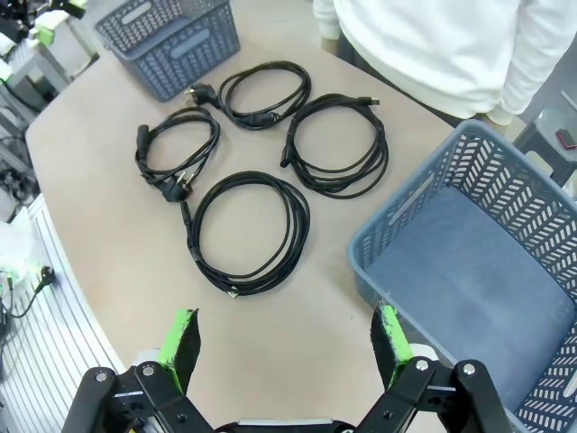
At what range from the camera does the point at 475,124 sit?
0.31m

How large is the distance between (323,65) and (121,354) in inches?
22.96

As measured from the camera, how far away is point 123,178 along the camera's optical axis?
1.688 ft

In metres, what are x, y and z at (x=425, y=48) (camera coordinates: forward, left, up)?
(0.399, -0.201, 0.256)

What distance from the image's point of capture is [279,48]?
1.915 feet

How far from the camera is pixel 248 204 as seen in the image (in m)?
0.45

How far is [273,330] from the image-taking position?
0.38 m

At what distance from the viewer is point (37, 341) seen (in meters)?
0.57

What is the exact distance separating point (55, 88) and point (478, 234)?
256.2cm

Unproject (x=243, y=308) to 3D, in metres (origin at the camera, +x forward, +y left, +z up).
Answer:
(0.398, 0.055, -0.108)

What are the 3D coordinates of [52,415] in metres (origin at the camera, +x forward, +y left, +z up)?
(0.498, 0.530, -0.432)

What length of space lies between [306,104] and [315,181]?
0.474 feet

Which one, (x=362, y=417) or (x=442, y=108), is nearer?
(x=362, y=417)

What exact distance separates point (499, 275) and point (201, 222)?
16.31 inches

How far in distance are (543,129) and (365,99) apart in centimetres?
97.3

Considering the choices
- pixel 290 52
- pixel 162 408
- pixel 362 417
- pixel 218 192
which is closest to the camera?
pixel 162 408

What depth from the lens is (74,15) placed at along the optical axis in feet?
1.19

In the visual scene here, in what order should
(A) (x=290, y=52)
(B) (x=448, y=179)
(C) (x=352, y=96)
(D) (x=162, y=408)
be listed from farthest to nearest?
(A) (x=290, y=52)
(C) (x=352, y=96)
(B) (x=448, y=179)
(D) (x=162, y=408)

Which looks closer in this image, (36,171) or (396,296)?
(396,296)

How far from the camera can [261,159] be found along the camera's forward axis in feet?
1.58

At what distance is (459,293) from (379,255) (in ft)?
0.38

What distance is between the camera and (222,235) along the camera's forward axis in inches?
17.40
